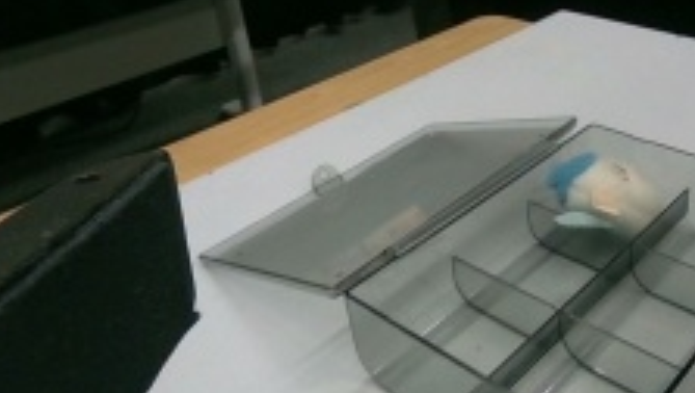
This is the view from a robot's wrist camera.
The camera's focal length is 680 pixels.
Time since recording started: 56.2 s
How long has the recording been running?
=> The recording has been running for 56.2 seconds.
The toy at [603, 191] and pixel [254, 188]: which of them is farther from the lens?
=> pixel [254, 188]
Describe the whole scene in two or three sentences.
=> An open, see-through grey plastic case with dividers sits on a white surface, with its lid laid back flat. A small, soft-looking white and blue object rests in the case. A black object fills the lower left, and the background is dark with a strip of light wood behind the white surface.
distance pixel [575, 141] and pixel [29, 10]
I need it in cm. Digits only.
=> 190.6
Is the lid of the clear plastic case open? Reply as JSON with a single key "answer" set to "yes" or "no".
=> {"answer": "yes"}
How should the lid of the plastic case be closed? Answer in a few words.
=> Lift its free edge and swing gently.
